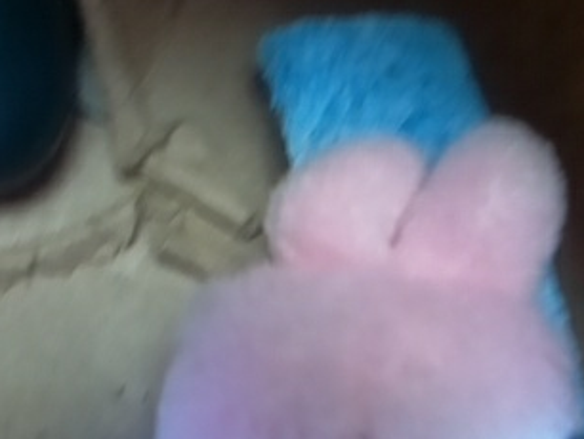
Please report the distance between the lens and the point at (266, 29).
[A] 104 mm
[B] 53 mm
[A]
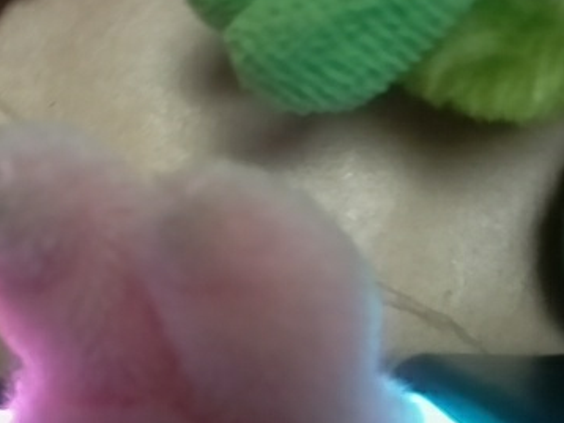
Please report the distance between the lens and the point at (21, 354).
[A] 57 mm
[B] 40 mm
[A]
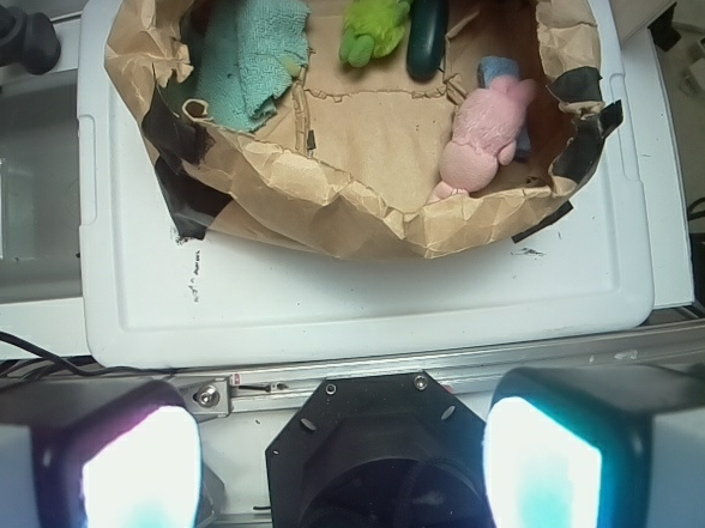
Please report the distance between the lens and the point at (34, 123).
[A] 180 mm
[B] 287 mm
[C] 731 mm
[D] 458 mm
[B]
